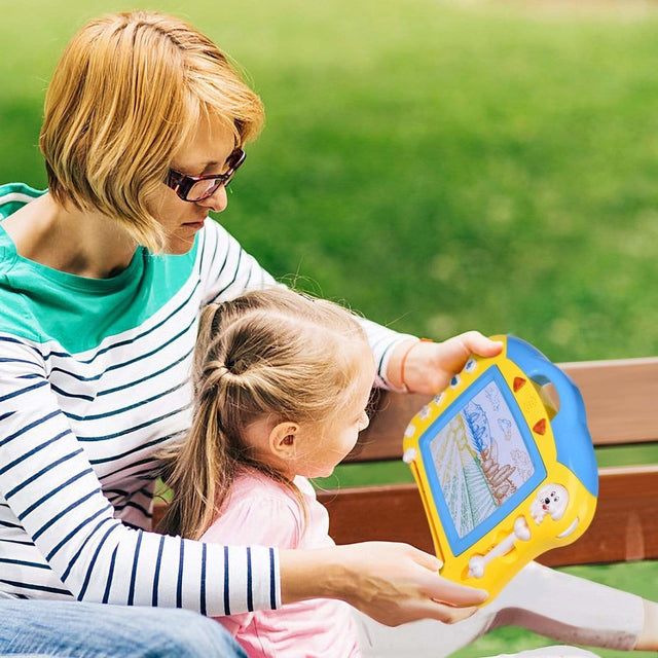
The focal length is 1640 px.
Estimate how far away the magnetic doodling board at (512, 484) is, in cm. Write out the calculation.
Opposite edges: (425, 515), (585, 404)
Actual span ≈ 19.2 cm
Span in the image = √((585 - 425)² + (515 - 404)²) = 195 px
Distance = focal length × actual span / span in the image = 1640 × 19.2 / 195 = 161.5 cm
